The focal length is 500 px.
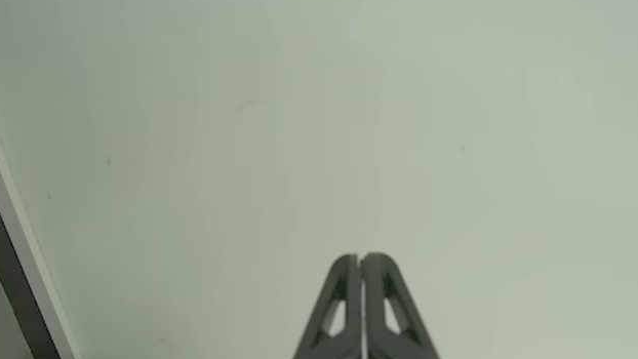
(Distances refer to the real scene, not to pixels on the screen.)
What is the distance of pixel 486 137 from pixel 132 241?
46.6cm

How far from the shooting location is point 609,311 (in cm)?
65.2

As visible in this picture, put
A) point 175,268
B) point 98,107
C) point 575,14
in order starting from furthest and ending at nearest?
1. point 175,268
2. point 98,107
3. point 575,14

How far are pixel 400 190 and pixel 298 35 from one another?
0.21 m

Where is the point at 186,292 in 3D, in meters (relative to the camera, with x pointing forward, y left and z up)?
(0.696, 0.184, -0.159)

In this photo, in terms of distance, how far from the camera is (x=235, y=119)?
0.58 metres

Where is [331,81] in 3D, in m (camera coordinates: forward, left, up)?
(0.552, -0.015, 0.105)

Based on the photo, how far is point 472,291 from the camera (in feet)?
2.16

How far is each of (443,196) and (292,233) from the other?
0.640 ft

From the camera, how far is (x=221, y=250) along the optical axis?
660mm

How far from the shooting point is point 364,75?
1.794 feet

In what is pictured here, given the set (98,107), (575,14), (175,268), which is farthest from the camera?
(175,268)

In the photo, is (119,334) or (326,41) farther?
(119,334)

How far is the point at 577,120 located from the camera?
54.7cm

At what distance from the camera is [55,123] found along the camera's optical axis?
23.72 inches

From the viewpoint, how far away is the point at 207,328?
72.2 centimetres

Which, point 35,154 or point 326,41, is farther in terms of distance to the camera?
point 35,154

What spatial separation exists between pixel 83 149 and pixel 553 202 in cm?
56.9

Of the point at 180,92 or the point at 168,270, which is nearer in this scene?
the point at 180,92

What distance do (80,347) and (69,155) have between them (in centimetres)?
32.6

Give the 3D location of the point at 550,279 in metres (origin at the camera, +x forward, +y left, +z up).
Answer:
(0.639, -0.310, -0.133)

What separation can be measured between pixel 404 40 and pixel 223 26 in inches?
7.40

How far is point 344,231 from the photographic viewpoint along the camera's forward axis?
0.63m
